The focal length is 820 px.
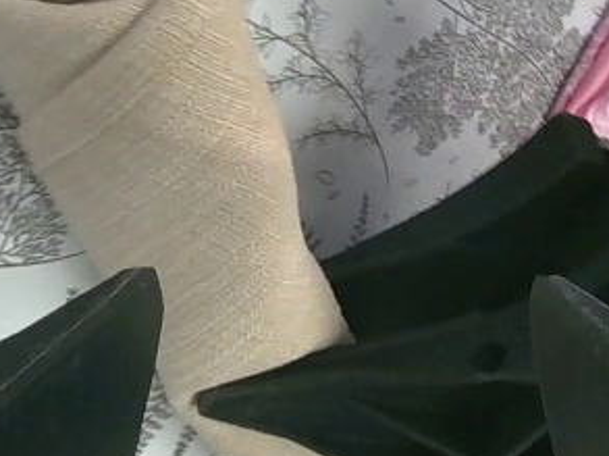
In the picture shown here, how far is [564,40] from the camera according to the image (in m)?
0.31

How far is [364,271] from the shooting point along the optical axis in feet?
0.75

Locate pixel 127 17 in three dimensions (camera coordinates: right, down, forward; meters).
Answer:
(-0.032, -0.039, 0.150)

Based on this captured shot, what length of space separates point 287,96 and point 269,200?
0.177ft

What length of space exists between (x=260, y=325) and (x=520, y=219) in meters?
0.07

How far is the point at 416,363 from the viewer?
0.676 feet

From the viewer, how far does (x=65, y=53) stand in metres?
0.15

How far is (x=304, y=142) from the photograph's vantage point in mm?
243

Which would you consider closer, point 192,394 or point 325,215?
point 192,394

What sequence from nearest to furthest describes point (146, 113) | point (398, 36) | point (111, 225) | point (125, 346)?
1. point (125, 346)
2. point (146, 113)
3. point (111, 225)
4. point (398, 36)

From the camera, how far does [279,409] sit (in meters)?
0.22

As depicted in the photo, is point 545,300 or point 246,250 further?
point 246,250

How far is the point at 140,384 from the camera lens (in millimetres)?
141

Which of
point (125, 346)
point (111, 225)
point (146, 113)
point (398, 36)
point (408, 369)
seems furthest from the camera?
point (398, 36)

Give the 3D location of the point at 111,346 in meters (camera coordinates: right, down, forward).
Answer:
(-0.029, 0.018, 0.124)

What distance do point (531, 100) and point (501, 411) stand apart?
0.14 metres

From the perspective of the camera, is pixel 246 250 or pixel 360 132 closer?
pixel 246 250

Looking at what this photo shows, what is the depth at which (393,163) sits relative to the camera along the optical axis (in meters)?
0.28

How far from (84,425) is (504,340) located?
0.12 meters

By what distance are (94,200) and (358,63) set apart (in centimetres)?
9.6

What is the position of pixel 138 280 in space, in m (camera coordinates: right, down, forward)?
(-0.028, 0.009, 0.140)

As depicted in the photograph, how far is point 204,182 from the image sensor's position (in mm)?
177

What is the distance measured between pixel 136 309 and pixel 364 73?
0.431 ft
